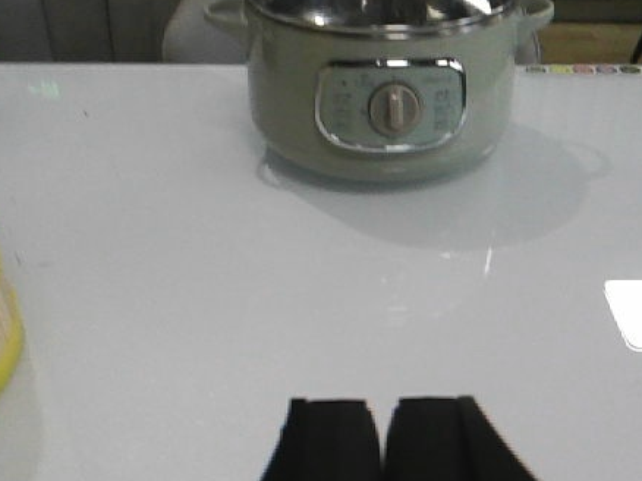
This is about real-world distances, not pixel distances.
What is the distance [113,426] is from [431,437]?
354 millimetres

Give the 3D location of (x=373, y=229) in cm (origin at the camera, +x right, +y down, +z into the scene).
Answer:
(4.2, -0.9, 58.4)

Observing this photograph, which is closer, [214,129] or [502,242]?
[502,242]

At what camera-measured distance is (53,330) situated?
49.8 cm

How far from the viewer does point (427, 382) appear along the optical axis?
1.429 feet

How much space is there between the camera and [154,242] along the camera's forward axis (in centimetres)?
58.1

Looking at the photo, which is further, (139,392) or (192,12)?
(192,12)

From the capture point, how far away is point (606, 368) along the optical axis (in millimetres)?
444

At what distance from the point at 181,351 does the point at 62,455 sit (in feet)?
0.309

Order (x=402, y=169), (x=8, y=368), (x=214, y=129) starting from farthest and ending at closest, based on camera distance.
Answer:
(x=214, y=129)
(x=402, y=169)
(x=8, y=368)

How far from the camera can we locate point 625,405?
16.49 inches

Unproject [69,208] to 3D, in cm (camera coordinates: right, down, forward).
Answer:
(-21.0, -2.6, 62.9)

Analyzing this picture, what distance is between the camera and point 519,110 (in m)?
0.770

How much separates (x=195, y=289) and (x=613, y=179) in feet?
1.269

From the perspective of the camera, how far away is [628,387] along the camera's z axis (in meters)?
0.431

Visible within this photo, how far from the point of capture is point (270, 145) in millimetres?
659

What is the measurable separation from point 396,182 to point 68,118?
36.1cm

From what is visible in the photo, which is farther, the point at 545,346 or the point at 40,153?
the point at 40,153

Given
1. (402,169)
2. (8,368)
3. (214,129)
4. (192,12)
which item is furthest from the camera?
(192,12)

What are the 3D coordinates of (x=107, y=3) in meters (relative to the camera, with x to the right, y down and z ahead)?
(-0.412, -0.460, 1.462)

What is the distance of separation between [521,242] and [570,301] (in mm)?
77

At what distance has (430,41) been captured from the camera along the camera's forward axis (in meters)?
0.552

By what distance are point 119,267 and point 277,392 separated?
0.613 feet
